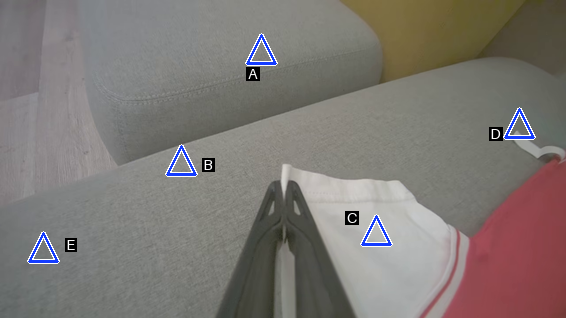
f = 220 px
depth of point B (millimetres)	201
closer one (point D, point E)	point E
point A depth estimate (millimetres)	340
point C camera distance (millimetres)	160
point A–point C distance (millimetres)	313
